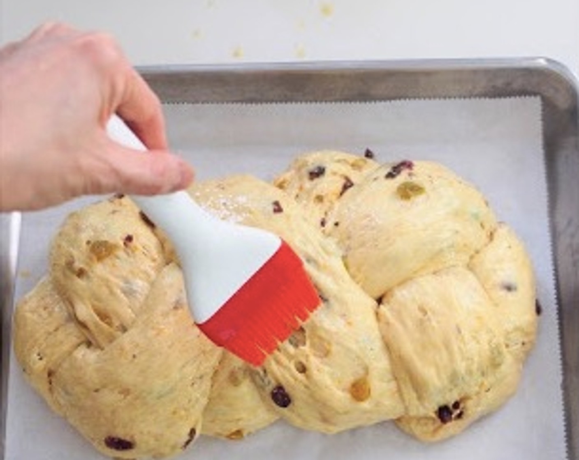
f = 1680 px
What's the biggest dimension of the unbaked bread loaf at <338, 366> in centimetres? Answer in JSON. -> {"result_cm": 23.7}
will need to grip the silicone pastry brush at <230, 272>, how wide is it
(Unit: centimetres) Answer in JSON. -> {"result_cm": 4.8}
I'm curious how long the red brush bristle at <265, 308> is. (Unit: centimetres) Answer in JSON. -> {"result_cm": 4.9}
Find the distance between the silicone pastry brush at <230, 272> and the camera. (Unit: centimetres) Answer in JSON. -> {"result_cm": 72.3}
